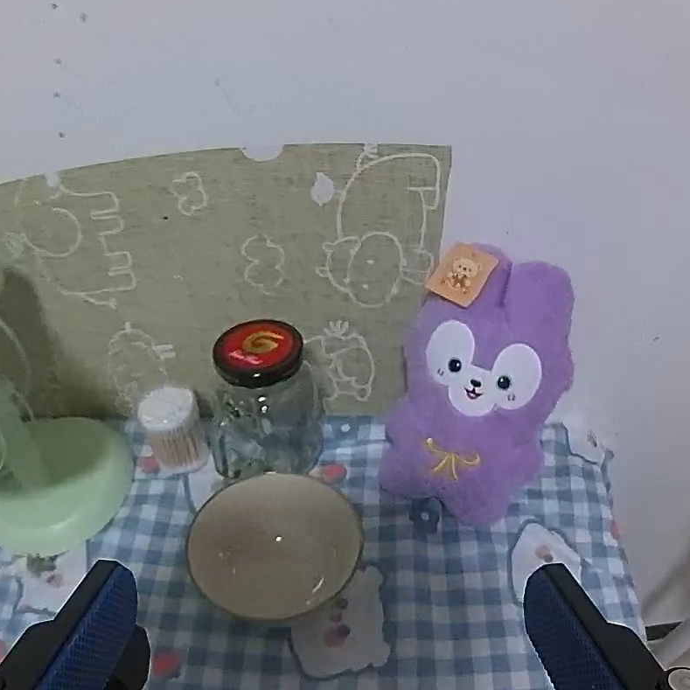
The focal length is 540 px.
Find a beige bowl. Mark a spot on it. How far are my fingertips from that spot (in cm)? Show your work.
Where the fingertips would meet: at (334, 571), depth ≈ 12.9 cm
Beige bowl: at (272, 542), depth ≈ 41.6 cm
Forward = object depth − fingertip depth = 41.6 − 12.9 = 28.7 cm
Right of the fingertips ≈ -4.6 cm
Down from the fingertips ≈ 5.8 cm
Distance = √(forward² + right² + down²) = √(28.7² + (-4.6)² + 5.8²) = 29.6 cm
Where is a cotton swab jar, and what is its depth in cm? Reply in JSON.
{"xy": [170, 420], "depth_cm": 46.6}
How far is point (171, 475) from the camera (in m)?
0.505
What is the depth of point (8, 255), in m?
0.425
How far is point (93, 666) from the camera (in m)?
0.088
